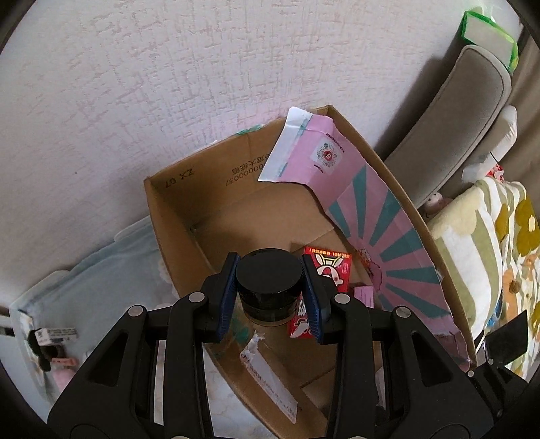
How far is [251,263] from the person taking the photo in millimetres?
107

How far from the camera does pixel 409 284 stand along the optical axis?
0.462 feet

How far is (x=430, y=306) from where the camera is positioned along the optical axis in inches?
4.79

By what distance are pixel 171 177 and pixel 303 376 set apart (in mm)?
221

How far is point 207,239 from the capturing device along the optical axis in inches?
8.21

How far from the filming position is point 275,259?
109 millimetres

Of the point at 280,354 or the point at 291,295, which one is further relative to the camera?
the point at 280,354

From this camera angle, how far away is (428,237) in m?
0.124

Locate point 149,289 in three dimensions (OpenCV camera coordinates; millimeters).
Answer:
(-129, 79, 187)

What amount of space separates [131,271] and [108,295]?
0.051m

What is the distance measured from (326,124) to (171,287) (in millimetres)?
219

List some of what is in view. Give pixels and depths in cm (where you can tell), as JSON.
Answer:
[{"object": "cardboard box", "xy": [176, 236], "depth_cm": 14.9}, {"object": "blue floral mat", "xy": [101, 287], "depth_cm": 18.2}, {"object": "black jar", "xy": [268, 287], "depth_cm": 9.4}, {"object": "torn pink liner", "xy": [371, 216]}]

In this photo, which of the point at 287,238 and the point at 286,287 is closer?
the point at 286,287

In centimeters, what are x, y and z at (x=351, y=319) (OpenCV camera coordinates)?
(2.8, 3.6, 6.1)

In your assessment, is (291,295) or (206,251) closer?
(291,295)

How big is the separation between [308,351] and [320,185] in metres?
0.169

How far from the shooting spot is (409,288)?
0.142m

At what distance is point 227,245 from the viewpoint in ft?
0.681
